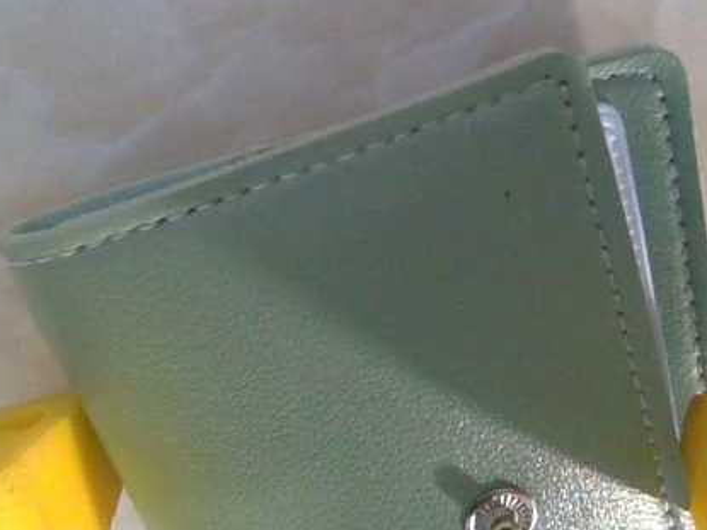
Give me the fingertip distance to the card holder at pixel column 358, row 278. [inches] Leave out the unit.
1.3
